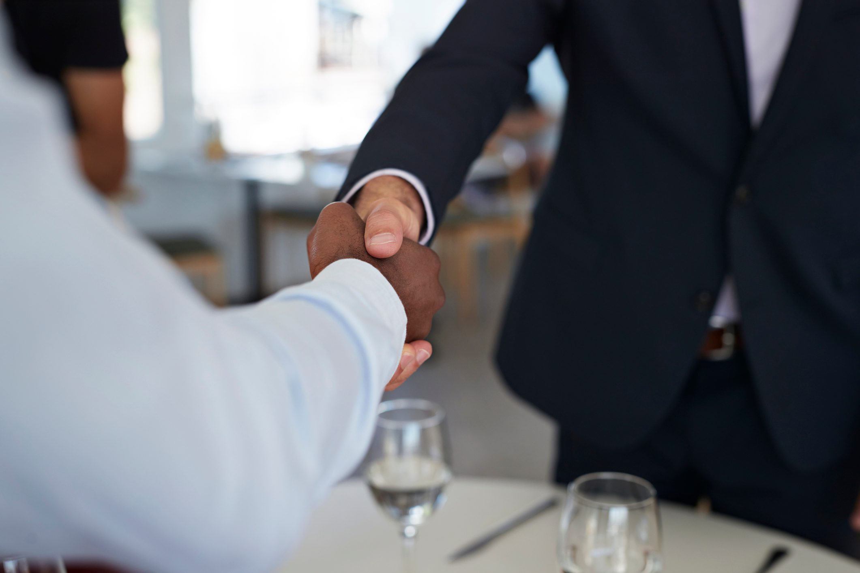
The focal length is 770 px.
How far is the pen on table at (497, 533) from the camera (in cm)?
83.3
